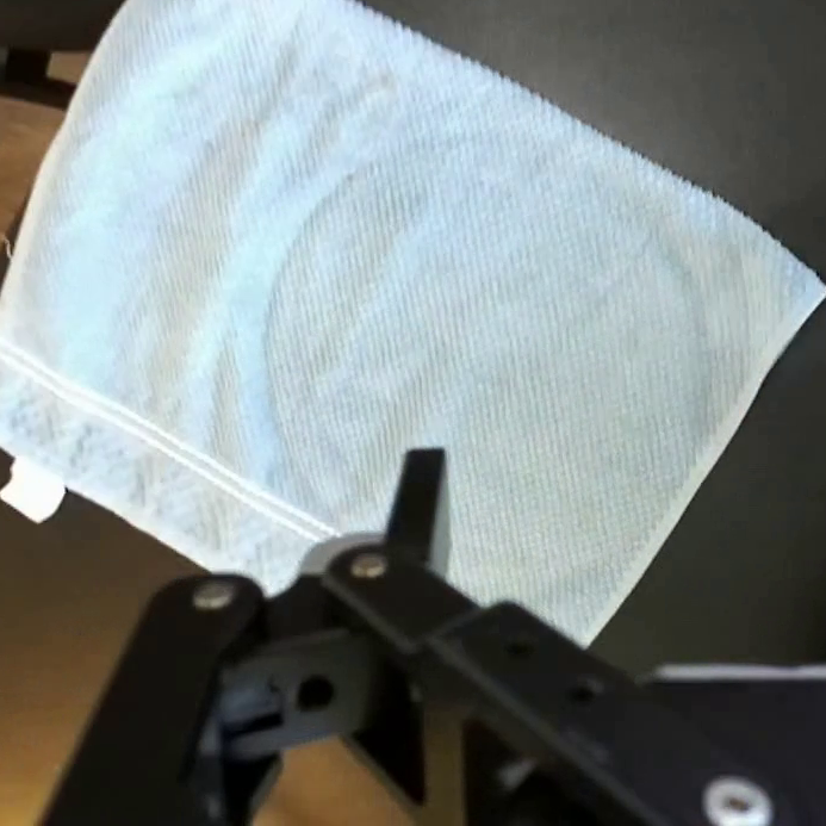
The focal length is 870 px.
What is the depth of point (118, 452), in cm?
54.5
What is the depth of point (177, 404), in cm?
52.9
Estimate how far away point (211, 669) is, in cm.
9.4
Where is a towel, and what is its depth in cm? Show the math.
Pixel: (358, 267)
Endpoints: (50, 149), (683, 508)
Apparent size = √((683 − 50)² + (508 − 149)²) = 728 px
True size ≈ 42.0 cm
Distance = focal length × true size / apparent size = 870 × 42.0 / 728 = 50.2 cm
